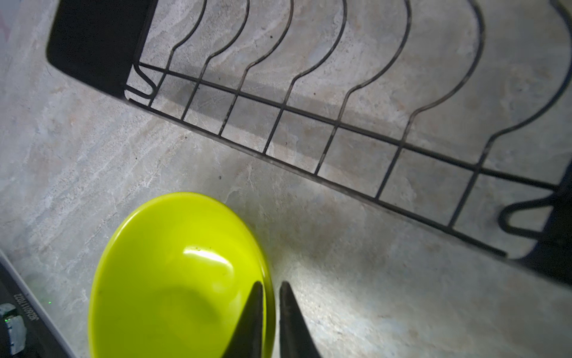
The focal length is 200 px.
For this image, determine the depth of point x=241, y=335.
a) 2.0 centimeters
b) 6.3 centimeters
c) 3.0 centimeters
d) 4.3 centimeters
b) 6.3 centimeters
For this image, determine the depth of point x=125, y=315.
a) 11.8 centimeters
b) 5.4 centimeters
a) 11.8 centimeters
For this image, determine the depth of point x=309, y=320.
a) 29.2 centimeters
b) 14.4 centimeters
b) 14.4 centimeters
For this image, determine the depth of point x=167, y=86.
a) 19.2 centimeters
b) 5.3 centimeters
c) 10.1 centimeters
a) 19.2 centimeters
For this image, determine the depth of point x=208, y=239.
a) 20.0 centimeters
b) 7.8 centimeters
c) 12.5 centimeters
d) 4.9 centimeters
c) 12.5 centimeters
